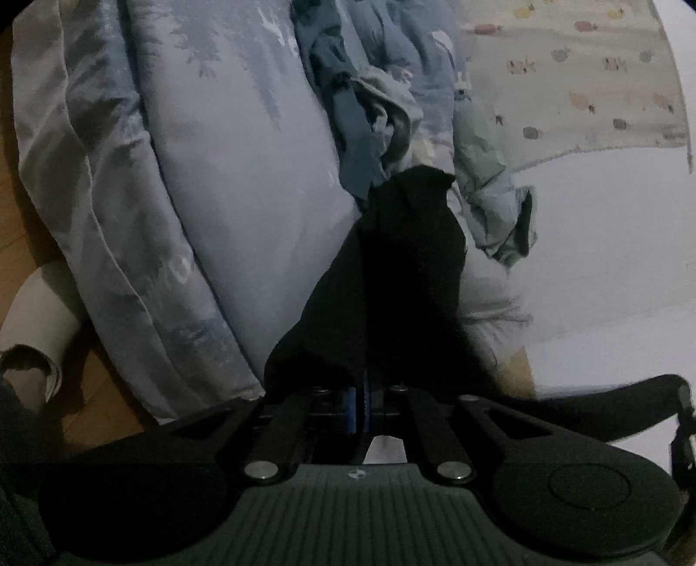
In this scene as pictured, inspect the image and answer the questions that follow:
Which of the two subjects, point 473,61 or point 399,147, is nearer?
point 399,147

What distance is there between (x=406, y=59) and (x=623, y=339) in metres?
1.729

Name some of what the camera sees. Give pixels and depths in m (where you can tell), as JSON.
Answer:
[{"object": "pale blue quilt", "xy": [244, 183], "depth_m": 0.208}, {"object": "patterned blanket", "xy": [579, 87], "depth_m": 1.040}, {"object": "wooden floor", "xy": [26, 227]}, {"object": "twisted dark-blue garment", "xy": [353, 144], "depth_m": 0.360}]

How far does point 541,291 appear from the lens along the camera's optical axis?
1532 millimetres

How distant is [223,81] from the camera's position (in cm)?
18.2

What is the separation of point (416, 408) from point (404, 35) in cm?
101.1

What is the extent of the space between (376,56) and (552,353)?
1669 mm

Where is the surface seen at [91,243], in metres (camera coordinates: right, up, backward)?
(-0.210, 0.040, -0.187)

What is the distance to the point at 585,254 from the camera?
138.8 cm

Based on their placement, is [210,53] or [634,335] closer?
[210,53]

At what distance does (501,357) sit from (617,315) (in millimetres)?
976

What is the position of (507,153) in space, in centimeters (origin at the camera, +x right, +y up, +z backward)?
(68.9, 65.8, -130.0)

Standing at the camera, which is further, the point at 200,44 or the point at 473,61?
the point at 473,61

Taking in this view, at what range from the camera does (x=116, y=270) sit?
0.643 feet

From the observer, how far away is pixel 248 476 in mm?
55

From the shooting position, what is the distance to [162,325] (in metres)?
0.213

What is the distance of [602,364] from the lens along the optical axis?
1.317 meters

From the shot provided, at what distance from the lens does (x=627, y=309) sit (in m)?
1.433
